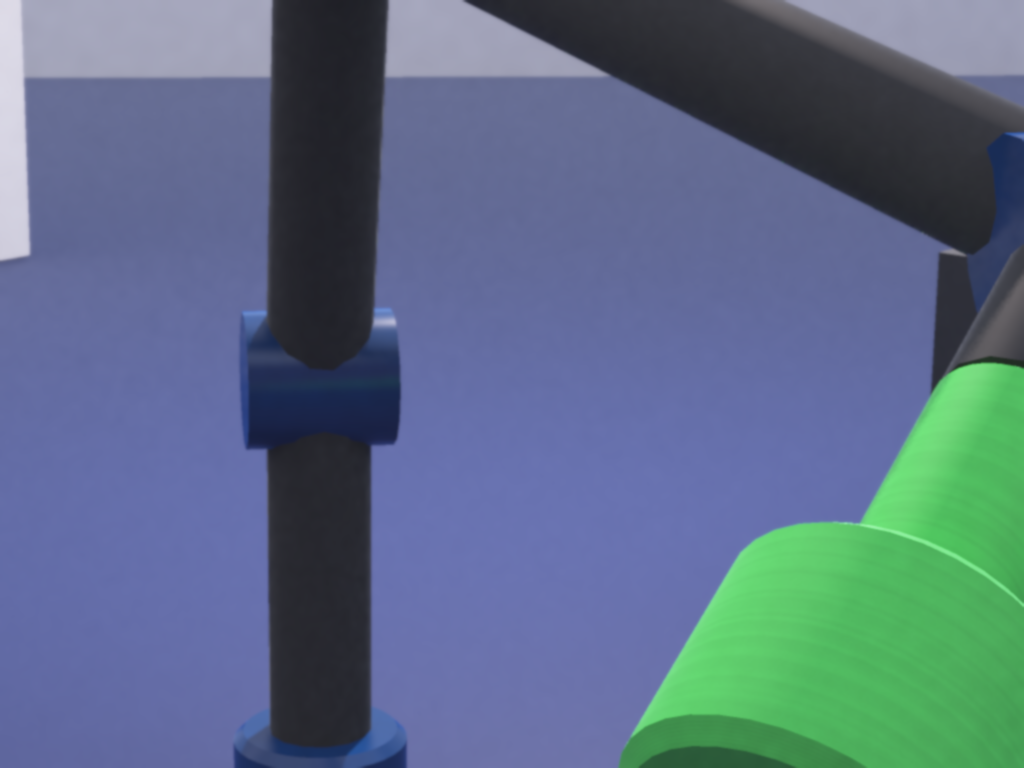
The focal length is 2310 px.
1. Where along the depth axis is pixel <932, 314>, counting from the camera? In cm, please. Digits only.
194.5
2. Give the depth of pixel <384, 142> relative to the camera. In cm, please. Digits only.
295.8
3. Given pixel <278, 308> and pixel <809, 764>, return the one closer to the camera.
pixel <809, 764>
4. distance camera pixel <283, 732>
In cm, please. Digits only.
92.6
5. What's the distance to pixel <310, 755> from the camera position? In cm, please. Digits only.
91.4
